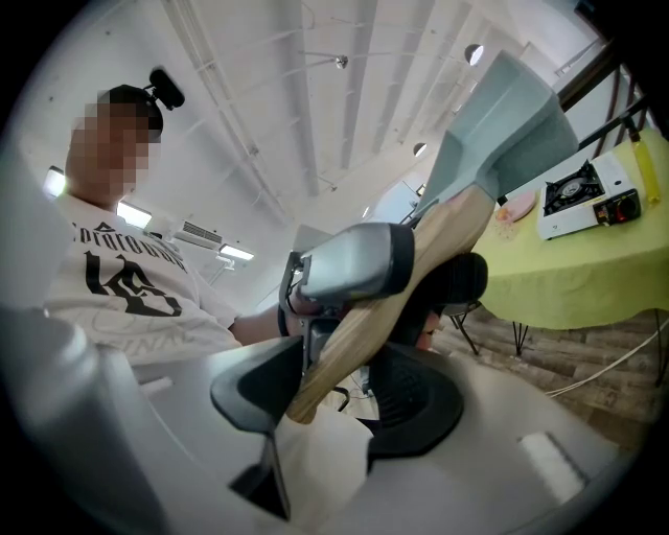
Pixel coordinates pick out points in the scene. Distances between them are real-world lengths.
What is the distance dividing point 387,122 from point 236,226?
5466 mm

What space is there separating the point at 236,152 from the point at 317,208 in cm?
359.5

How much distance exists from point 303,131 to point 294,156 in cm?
63.2

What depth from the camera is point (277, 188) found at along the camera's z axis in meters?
3.571

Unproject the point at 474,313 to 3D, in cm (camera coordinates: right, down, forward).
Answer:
(139.0, 49.7, 126.0)

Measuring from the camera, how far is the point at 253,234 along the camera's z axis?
4.153m

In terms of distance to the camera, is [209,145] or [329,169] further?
[329,169]

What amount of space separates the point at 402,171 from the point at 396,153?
2.657ft

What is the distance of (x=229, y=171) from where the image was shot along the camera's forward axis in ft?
7.226

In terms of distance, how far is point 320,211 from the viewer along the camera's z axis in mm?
5374

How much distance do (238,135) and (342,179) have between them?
4165 mm

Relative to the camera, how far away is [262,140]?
87.35 inches

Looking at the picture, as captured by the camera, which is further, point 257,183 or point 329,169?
point 329,169

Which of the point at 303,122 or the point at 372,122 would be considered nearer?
the point at 303,122

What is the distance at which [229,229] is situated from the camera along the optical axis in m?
3.283

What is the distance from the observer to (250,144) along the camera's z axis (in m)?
1.955

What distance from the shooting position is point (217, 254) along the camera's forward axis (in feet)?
8.714

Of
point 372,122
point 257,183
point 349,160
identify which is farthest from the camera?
point 349,160

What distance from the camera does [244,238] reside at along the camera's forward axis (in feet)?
12.959

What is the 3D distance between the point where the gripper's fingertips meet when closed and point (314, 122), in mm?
3853

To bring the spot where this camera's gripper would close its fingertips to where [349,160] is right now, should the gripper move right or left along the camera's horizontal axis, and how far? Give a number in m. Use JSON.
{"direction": "right", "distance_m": 0.454}

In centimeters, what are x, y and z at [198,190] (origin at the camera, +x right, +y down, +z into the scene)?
(-231.4, -124.4, 198.8)

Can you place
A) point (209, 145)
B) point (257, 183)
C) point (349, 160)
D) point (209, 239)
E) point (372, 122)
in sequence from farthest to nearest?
point (349, 160)
point (372, 122)
point (257, 183)
point (209, 239)
point (209, 145)

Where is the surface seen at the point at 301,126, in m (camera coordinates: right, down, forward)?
(-0.707, -2.793, 2.550)

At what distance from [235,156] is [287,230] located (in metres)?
3.376

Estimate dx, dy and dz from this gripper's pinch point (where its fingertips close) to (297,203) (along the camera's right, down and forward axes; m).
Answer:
(-1.259, -2.053, 4.728)
